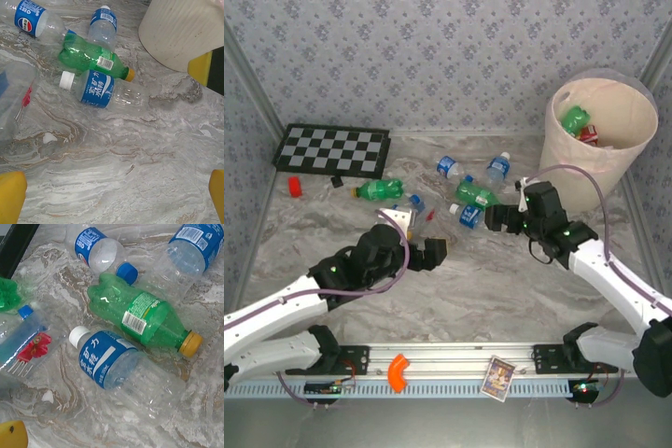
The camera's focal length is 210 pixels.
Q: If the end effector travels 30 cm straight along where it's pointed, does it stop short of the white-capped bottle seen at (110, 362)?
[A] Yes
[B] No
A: [B]
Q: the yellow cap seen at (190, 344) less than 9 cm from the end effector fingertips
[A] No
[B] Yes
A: [A]
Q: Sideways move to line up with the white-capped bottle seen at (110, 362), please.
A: Left by 1.8 cm
